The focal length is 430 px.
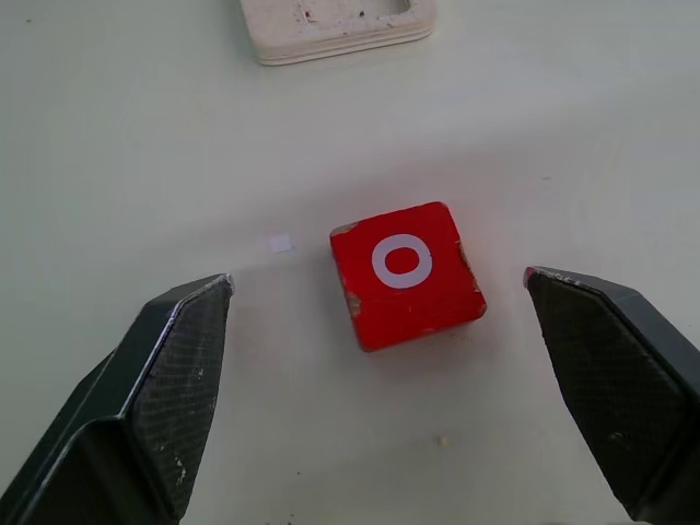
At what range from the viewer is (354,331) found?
9.8 centimetres

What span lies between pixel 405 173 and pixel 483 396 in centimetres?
6.3

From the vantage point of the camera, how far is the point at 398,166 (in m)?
0.123

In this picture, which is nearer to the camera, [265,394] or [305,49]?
[265,394]

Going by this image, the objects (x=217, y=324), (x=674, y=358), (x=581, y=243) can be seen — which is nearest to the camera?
(x=674, y=358)

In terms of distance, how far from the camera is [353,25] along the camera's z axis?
13.2 cm

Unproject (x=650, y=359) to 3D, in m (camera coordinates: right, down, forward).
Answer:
(0.044, 0.014, 0.062)

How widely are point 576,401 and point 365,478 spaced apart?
0.152 feet

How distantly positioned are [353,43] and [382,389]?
10.2 cm

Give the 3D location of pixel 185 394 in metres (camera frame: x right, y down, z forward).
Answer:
(-0.026, 0.022, 0.071)

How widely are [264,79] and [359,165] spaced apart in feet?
0.136

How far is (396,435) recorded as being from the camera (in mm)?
98

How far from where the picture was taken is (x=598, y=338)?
7.2 cm

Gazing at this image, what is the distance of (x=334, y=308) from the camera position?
0.360 ft

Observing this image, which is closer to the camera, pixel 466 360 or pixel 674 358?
pixel 674 358

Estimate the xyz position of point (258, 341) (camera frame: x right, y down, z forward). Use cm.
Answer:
(-2.1, 2.0, 10.6)

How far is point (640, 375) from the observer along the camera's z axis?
6.3 centimetres

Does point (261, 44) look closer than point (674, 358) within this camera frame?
No

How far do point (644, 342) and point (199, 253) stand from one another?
9.8 cm

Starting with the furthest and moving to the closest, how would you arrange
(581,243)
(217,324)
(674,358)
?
(581,243) > (217,324) > (674,358)

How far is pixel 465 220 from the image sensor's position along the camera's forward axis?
0.385ft

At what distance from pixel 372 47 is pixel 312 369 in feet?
0.324

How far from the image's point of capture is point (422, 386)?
102mm
